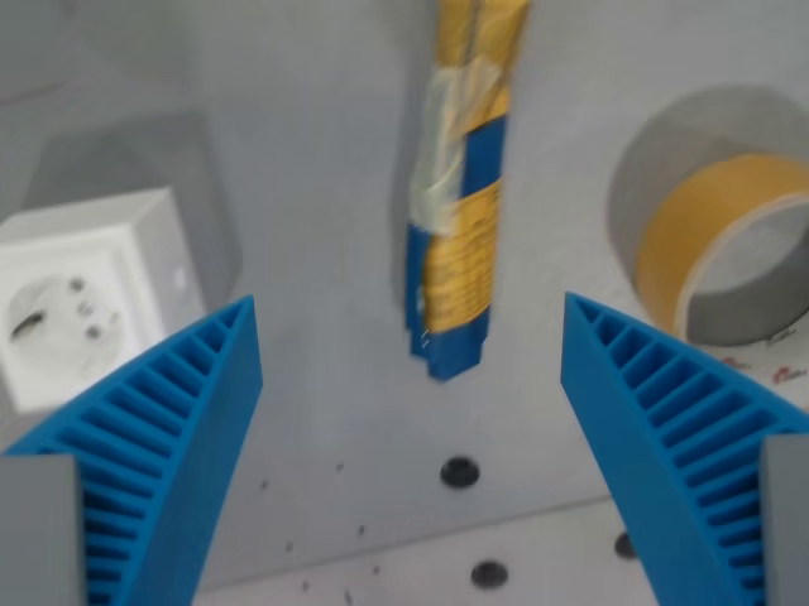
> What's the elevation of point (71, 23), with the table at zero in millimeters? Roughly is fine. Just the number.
0
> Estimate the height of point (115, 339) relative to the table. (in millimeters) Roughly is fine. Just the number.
39
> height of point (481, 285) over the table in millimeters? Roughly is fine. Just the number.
24
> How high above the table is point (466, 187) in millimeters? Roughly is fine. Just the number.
31
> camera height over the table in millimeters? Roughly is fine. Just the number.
293
